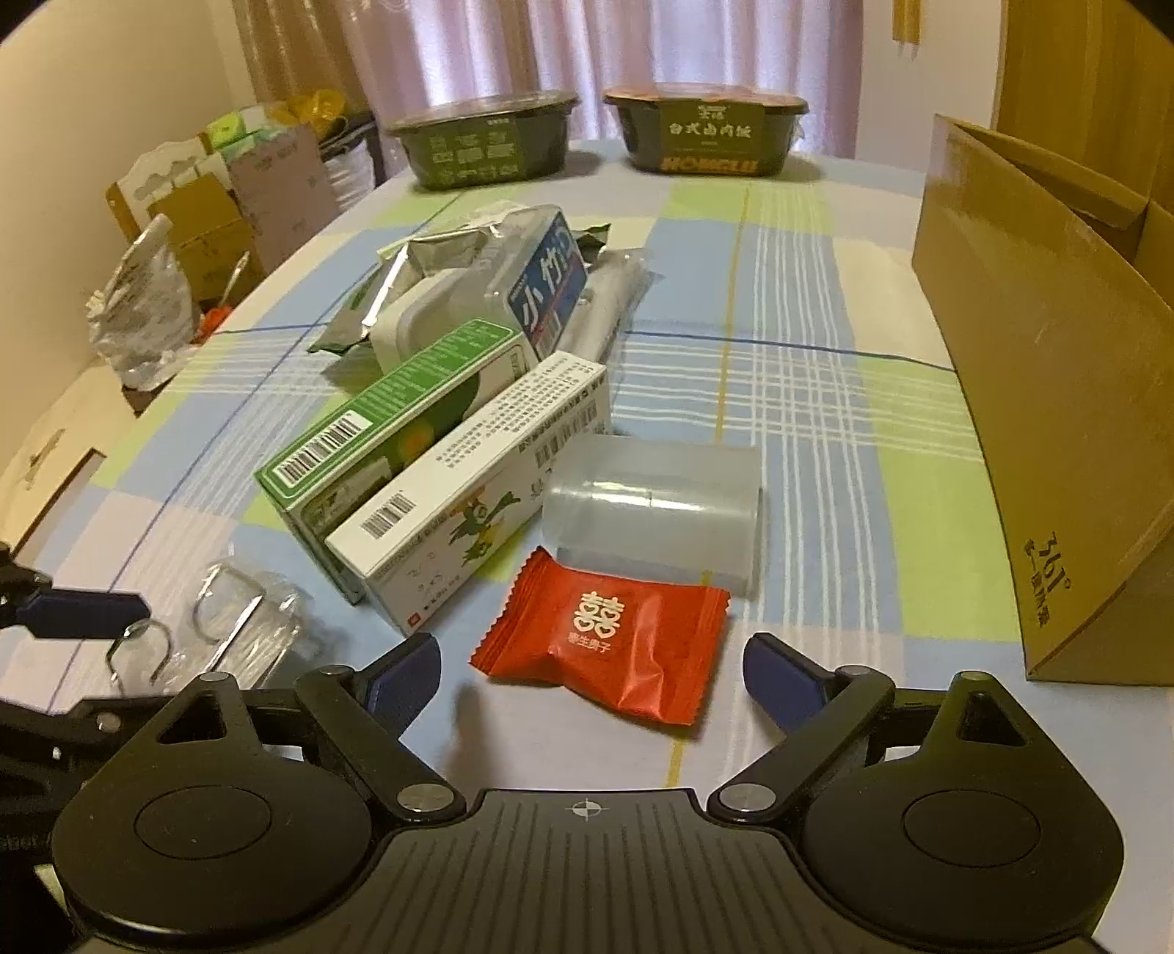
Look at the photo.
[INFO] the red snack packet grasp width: 1.5 inches
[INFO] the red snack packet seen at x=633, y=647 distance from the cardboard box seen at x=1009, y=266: 9.4 inches
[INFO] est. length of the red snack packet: 2.7 inches
